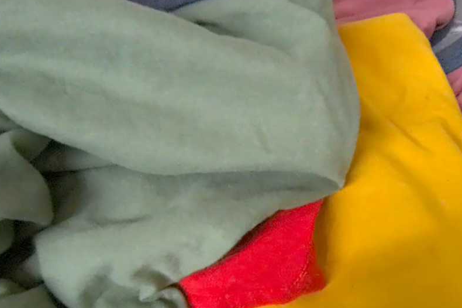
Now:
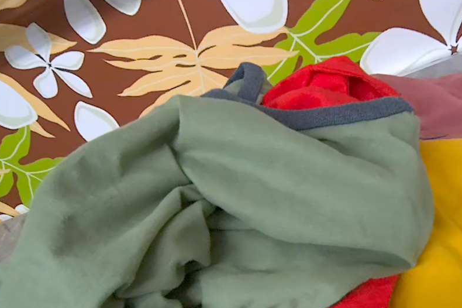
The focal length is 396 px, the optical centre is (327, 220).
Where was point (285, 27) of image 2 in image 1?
out of view
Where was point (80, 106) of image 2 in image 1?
out of view
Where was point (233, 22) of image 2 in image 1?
out of view
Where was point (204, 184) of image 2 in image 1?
[12, 104]
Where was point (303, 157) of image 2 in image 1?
[155, 45]
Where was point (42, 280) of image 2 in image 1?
out of view
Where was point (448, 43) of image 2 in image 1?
out of view
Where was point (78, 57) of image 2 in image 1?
out of view
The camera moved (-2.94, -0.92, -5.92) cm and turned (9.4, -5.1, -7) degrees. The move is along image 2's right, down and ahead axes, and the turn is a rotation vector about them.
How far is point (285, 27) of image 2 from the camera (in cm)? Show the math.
Same point in image 1: out of view, so can't triangulate
Depth by eye ~ 47.8 cm
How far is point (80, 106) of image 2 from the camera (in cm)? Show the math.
Same point in image 1: out of view, so can't triangulate
Depth by eye ~ 55.3 cm
